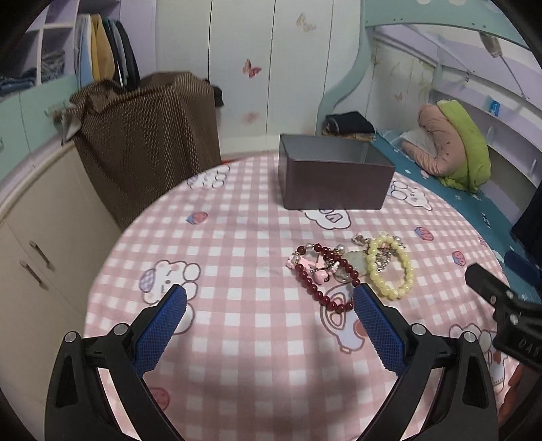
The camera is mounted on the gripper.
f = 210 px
<question>Is the distance from the camera to the surface at <207, 68> greater than the distance to the surface at <348, 174>? True or false?</question>
<answer>True.</answer>
<question>Say which is more distant from the camera: the surface at <207, 209> or the surface at <309, 114>.</question>
<answer>The surface at <309, 114>.</answer>
<question>From the viewpoint of this shot, is the surface at <274, 324> under 38 centimeters away? True or false?</question>
<answer>True.</answer>
<question>what depth is the surface at <386, 312> at
Use cm.</question>
<answer>7.8 centimeters.</answer>
<question>At what distance from the camera does the surface at <209, 163> appear, in cm?</question>
<answer>89.1 centimeters.</answer>
